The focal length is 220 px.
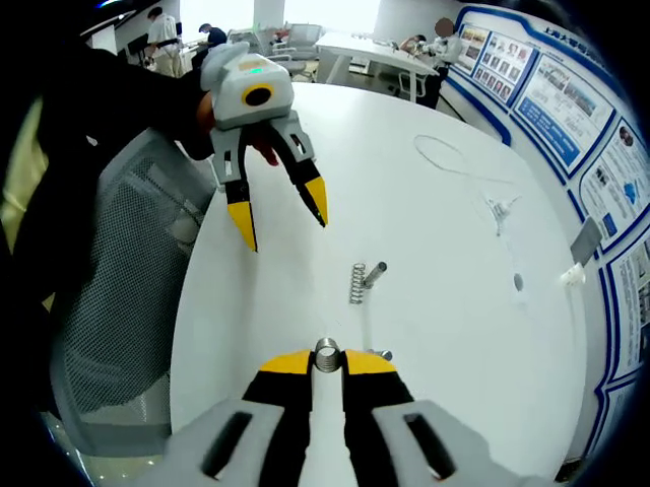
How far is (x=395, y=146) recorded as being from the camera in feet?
1.413

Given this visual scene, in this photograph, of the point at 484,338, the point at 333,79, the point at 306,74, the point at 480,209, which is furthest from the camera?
the point at 306,74

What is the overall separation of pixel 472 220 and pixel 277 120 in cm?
39.2

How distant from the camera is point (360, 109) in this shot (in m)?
0.504

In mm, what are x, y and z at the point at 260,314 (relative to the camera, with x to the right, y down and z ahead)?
(-81, 75, 239)

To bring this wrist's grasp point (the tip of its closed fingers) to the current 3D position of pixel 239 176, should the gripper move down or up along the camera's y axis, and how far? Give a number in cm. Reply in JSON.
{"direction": "up", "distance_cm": 13.0}

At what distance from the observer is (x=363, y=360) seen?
93 millimetres

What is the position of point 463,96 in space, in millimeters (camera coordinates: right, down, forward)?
(2125, -2428, 2203)

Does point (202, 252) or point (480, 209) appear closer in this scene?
point (202, 252)

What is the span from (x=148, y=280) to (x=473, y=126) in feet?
11.538

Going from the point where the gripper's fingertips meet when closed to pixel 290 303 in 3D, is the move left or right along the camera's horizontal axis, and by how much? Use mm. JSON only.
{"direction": "left", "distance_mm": 49}

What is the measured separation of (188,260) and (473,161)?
0.723 m

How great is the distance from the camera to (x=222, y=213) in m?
0.296

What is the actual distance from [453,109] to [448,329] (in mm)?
3870

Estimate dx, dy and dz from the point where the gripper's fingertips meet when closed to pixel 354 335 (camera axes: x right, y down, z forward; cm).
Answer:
(2.7, 4.0, 11.6)

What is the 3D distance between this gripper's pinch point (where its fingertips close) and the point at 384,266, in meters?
0.120

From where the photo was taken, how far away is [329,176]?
1.162 ft

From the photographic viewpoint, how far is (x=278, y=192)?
12.79 inches

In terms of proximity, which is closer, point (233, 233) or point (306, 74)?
point (233, 233)

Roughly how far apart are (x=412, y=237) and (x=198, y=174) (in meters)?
0.360

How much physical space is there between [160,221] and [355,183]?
0.317 meters

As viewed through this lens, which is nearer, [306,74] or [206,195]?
[206,195]

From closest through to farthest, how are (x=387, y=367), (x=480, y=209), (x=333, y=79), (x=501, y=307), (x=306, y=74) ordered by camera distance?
(x=387, y=367) < (x=501, y=307) < (x=480, y=209) < (x=333, y=79) < (x=306, y=74)

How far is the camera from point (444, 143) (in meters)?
0.489

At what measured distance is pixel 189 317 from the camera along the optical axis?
0.222m

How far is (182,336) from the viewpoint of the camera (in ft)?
0.684

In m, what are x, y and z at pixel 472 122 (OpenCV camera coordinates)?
(2.072, -1.852, 2.143)
